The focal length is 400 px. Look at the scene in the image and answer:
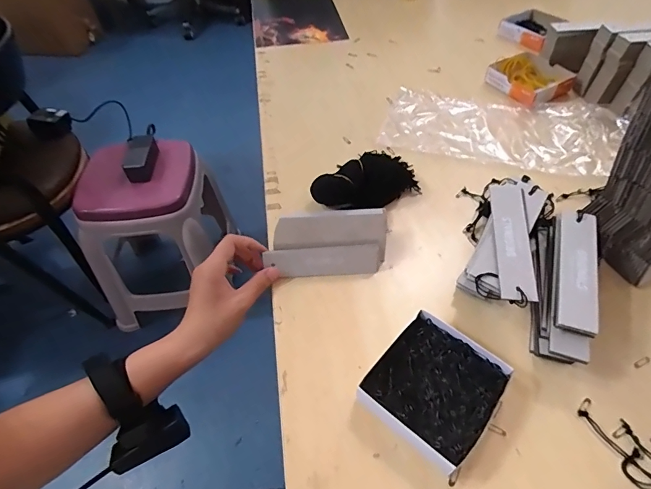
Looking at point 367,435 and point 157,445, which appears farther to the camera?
point 157,445

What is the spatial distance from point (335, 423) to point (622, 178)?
37.0 centimetres

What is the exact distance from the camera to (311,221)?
18.16 inches

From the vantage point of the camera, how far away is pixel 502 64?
68.6 centimetres

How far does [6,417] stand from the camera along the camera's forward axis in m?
0.352

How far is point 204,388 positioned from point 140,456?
0.686 m

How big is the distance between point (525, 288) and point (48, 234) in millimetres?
1751

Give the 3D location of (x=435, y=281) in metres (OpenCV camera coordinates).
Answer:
(0.123, 0.042, 0.442)

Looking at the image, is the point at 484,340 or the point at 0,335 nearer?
the point at 484,340

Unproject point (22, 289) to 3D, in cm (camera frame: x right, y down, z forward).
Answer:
(-109.4, 16.2, 143.2)

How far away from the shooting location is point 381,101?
2.183 feet

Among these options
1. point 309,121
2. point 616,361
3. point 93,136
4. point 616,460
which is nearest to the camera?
point 616,460

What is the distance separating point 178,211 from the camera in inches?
38.52

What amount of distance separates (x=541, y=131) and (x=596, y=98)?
128mm

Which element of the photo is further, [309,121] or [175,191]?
[175,191]

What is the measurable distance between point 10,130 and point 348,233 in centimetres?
113.2

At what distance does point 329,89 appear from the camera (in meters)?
0.685

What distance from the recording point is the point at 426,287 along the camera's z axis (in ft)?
1.428

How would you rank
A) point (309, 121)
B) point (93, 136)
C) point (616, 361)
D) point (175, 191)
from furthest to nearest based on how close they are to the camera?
point (93, 136), point (175, 191), point (309, 121), point (616, 361)

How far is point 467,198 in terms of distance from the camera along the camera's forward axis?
0.522 m

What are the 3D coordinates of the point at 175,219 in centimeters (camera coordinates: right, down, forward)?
(-37.1, -6.2, 98.2)

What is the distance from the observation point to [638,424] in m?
0.338

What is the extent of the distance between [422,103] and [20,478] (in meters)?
0.678
